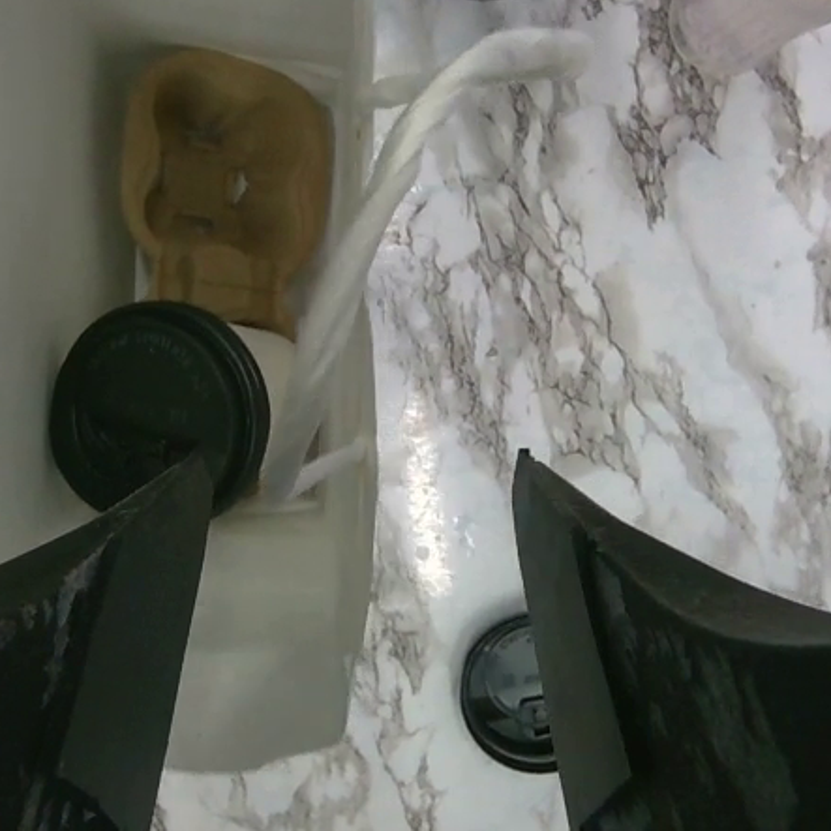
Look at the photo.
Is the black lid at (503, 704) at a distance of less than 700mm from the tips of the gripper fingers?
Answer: yes
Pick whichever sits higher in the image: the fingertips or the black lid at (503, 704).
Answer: the fingertips
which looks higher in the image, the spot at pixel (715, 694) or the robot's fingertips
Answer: the robot's fingertips
